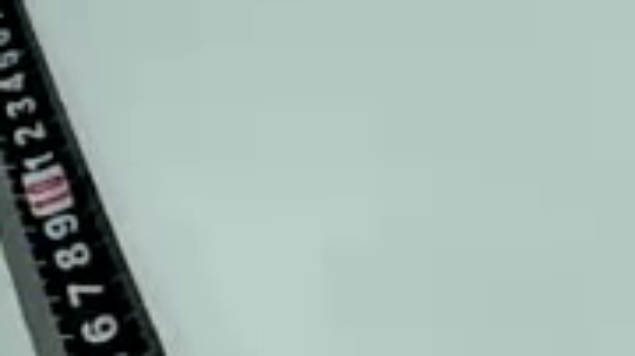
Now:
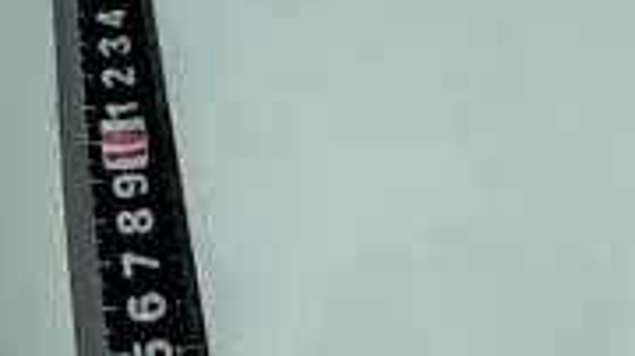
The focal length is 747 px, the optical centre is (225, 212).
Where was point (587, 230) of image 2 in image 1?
[484, 168]
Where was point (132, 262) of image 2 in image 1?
[77, 292]
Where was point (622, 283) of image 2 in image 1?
[528, 207]
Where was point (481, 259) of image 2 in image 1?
[389, 215]
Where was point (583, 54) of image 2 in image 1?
[448, 13]
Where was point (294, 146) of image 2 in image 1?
[197, 154]
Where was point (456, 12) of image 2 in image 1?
[322, 3]
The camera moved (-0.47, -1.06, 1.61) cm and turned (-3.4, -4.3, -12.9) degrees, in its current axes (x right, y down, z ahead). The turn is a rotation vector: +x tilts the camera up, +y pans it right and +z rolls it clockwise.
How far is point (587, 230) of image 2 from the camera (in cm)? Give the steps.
In image 1: (484, 168)
Lens distortion: too large to triangulate
Estimated depth ~ 18.2 cm
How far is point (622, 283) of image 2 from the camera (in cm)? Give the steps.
In image 1: (528, 207)
Lens distortion: too large to triangulate
Estimated depth ~ 17.6 cm
